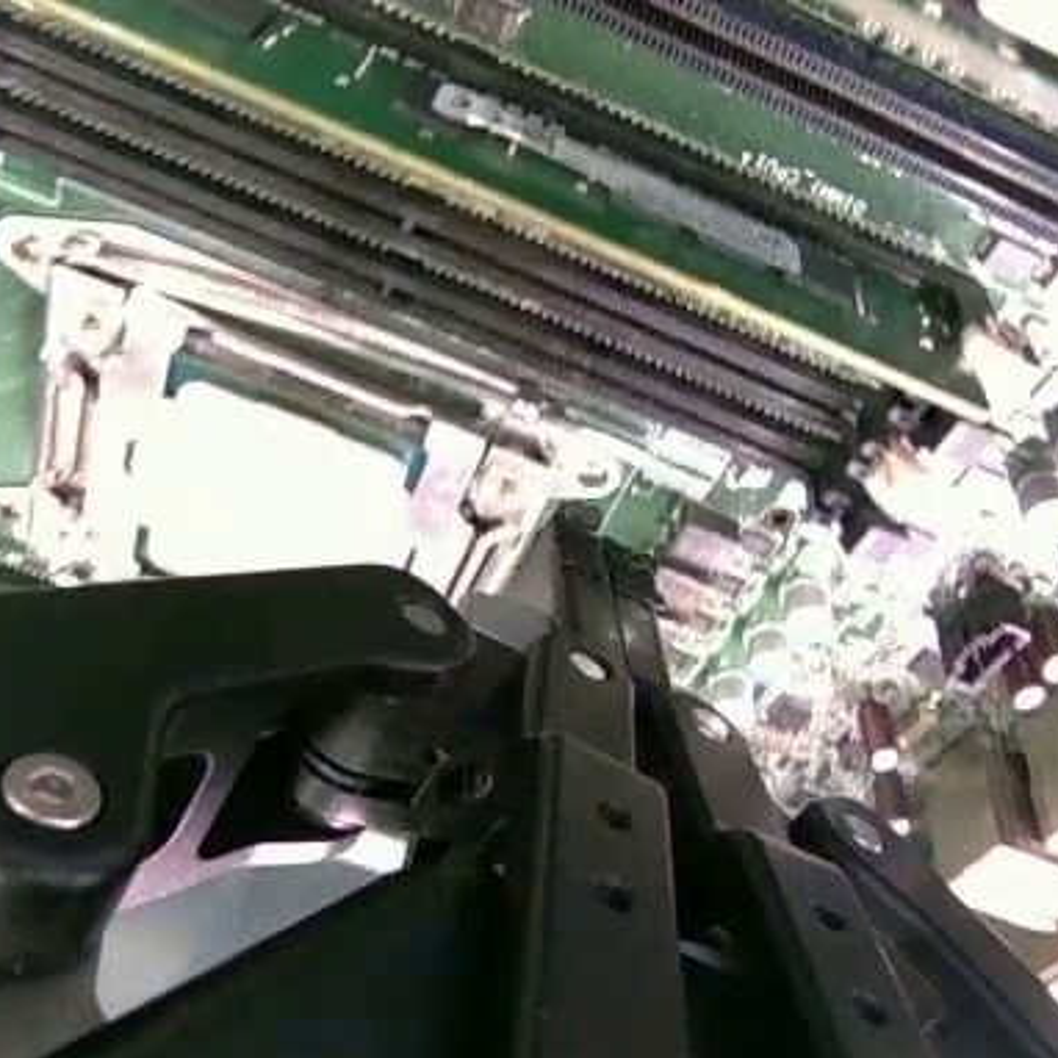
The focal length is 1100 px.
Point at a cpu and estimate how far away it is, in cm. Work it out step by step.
Pixel: (264, 480)
Endpoints: (134, 479), (402, 479)
Apparent span = 402 − 134 = 268 px
Physical span ≈ 4.7 cm
Distance = focal length × physical span ÷ apparent span = 1100 × 4.7 ÷ 268 = 19.3 cm
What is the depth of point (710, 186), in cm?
13.8
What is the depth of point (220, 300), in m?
0.165
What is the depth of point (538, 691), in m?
0.114
